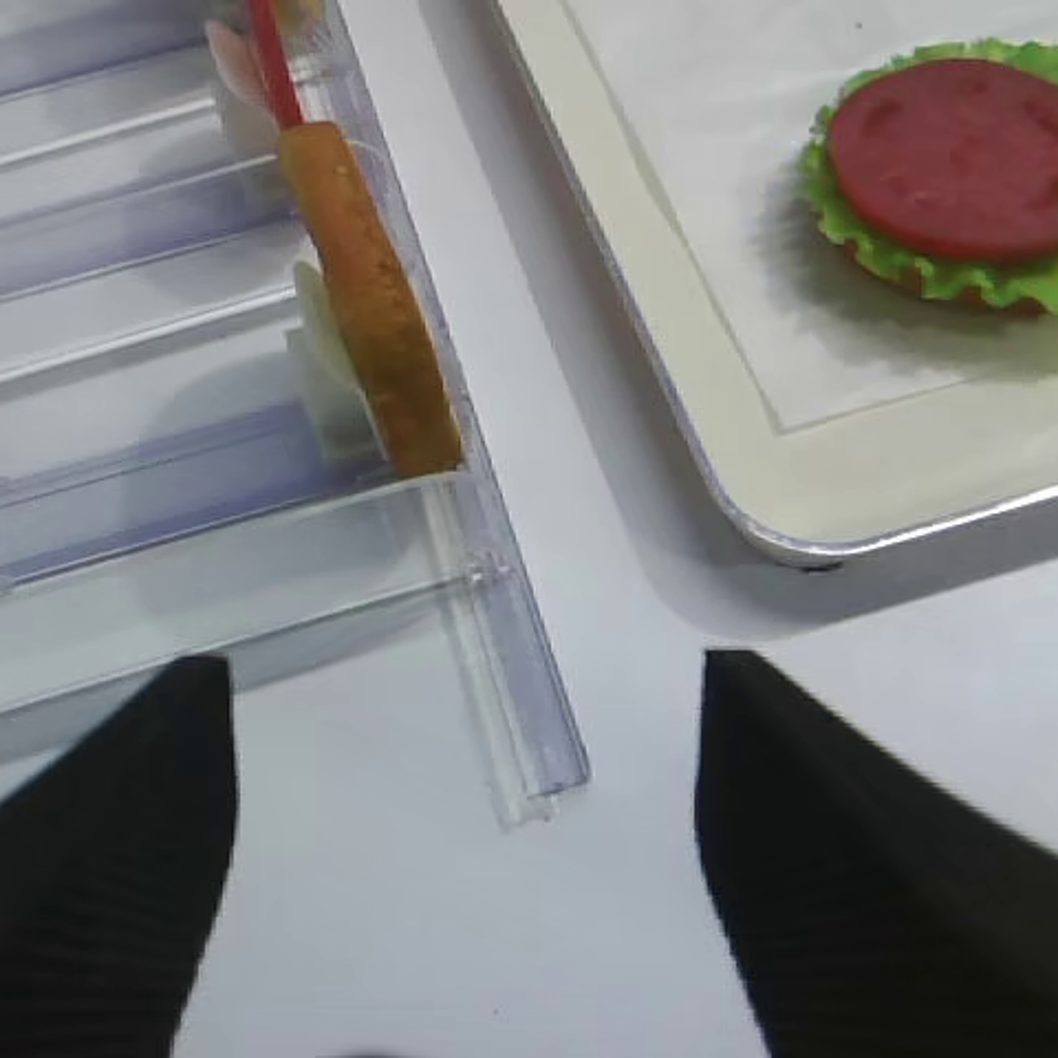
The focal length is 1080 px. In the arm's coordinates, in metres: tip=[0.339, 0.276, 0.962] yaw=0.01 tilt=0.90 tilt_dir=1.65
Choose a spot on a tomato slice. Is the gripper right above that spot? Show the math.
Tomato slice: at (975, 159)
Going straight down, the gripper lands at: (517, 930)
Error right in the image ≈ 0.145 m
Error up in the image ≈ 0.208 m
Image right, in the arm's axes = (cos(yaw), sin(yaw)) = (cos(0.01), sin(0.01)) = (1.000, 0.010)
Image up, in the arm's axes = (-sin(yaw), cos(yaw)) = (-0.010, 1.000)
Move = error right × image right + error up × image up = 0.145 × (1.000, 0.010) + 0.208 × (-0.010, 1.000) = (0.143, 0.209) m
Goal = tip + move = (0.339, 0.276) + (0.143, 0.209) = (0.482, 0.485) m
Distance to move = √(0.143² + 0.209²) = 0.253 m
Lined up (within 0.02 m)? 0.253 ≥ 0.02, so no
